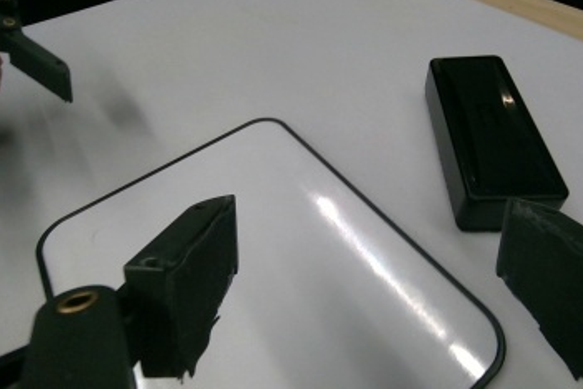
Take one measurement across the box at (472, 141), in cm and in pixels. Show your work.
Real size ≈ 5.3 cm
Edge pixels: (439, 155), (531, 119)
Size in the image = √((531 - 439)² + (155 - 119)²) = 99 px
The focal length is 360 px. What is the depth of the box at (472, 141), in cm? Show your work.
Distance from the camera = focal length × real size / size in the image = 360 × 5.3 / 99 = 19.3 cm
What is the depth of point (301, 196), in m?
0.21
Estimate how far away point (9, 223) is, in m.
0.22
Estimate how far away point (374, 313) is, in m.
0.16
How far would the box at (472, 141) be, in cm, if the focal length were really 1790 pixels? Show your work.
Distance from the camera = focal length × real size / size in the image = 1790 × 5.3 / 99 = 95.8 cm
